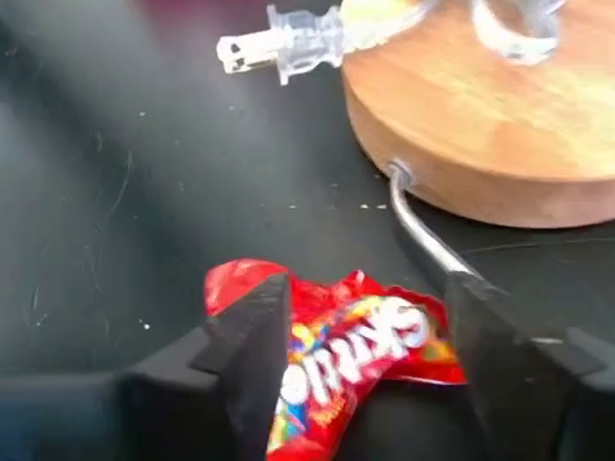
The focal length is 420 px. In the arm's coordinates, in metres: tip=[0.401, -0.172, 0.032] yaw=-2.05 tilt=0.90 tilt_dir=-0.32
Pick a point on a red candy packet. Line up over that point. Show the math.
Red candy packet: at (368, 331)
Where the gripper would land: (372, 310)
Error right in the image ≈ -0.001 m
Error up in the image ≈ -0.006 m
Image right, in the arm's axes = (cos(yaw), sin(yaw)) = (cos(-2.05), sin(-2.05)) = (-0.461, -0.887)
Image up, in the arm's axes = (-sin(yaw), cos(yaw)) = (0.887, -0.461)
Move = error right · image right + error up · image up = -0.001 · (-0.461, -0.887) + (-0.006) · (0.887, -0.461) = (-0.005, 0.004) m
New position = tip + move = (0.401, -0.172) + (-0.005, 0.004) = (0.396, -0.168) m
Distance to move = √((-0.005)² + 0.004²) = 0.006 m
Lined up before moving (within 0.02 m)? 0.006 < 0.02, so yes
